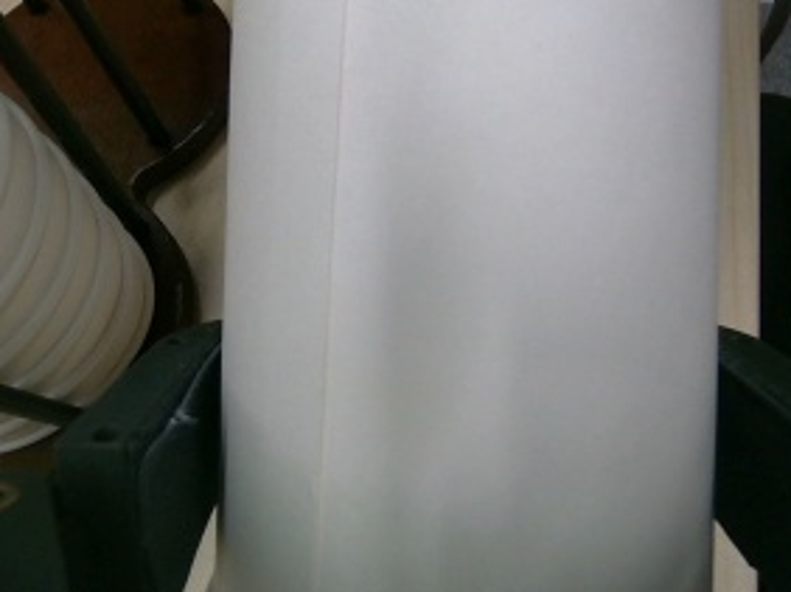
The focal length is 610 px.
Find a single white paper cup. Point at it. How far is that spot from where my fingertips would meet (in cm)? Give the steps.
Where the fingertips would meet: at (445, 357), depth ≈ 11.4 cm
Single white paper cup: at (472, 262), depth ≈ 5.9 cm
Ahead = object depth - fingertip depth = 5.9 - 11.4 = -5.5 cm
Right of the fingertips ≈ -0.2 cm
Down from the fingertips ≈ -1.3 cm
Total distance = √(ahead² + right² + down²) = √((-5.5)² + (-0.2)² + (-1.3)²) = 5.7 cm
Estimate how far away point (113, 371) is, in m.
0.178
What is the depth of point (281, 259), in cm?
6.6
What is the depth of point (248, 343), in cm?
7.0
